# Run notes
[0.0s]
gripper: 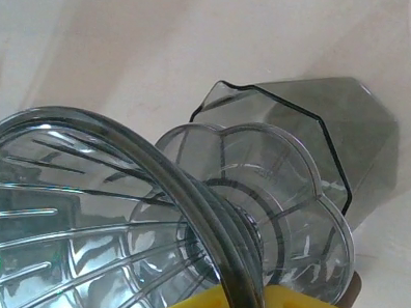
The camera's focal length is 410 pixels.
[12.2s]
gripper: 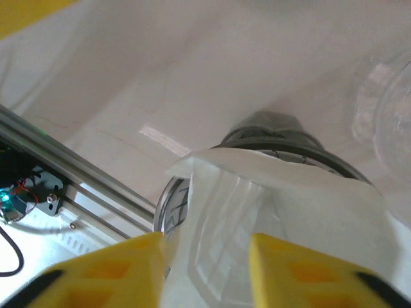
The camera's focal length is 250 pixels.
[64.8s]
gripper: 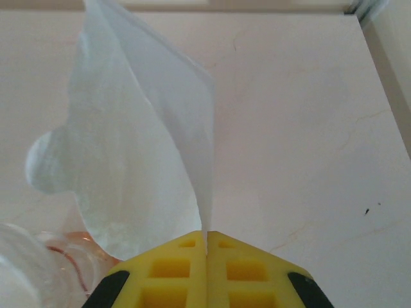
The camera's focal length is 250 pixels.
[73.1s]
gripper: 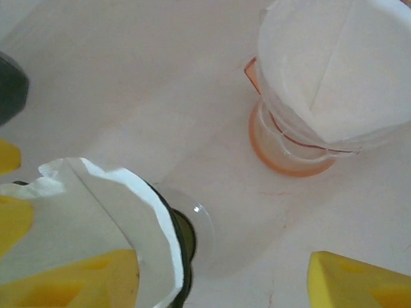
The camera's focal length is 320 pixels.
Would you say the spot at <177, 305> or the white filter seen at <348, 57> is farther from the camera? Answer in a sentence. Ranking the spot at <177, 305> and the white filter seen at <348, 57> by depth, the farther comes out as the white filter seen at <348, 57>.
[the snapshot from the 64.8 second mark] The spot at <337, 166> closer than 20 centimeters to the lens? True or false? false
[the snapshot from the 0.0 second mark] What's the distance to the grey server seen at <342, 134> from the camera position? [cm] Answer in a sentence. The distance from the camera to the grey server seen at <342, 134> comes out to 23.9 centimeters.
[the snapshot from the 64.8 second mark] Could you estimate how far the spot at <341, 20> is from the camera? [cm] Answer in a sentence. Measured from the camera, the spot at <341, 20> is 46.2 centimeters away.
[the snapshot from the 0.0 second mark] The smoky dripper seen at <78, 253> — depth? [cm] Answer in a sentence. The distance between the lens and the smoky dripper seen at <78, 253> is 15.2 centimeters.
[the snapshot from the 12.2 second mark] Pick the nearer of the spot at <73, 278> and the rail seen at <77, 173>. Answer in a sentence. Of the two, the spot at <73, 278> and the rail seen at <77, 173>, the one nearest the camera is the spot at <73, 278>.
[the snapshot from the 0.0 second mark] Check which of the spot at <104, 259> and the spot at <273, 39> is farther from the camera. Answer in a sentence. Of the spot at <104, 259> and the spot at <273, 39>, the more distant from the viewpoint is the spot at <273, 39>.
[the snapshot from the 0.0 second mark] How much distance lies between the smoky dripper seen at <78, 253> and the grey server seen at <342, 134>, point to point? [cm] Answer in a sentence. Taking depth into account, the smoky dripper seen at <78, 253> and the grey server seen at <342, 134> are 16.3 centimeters apart.
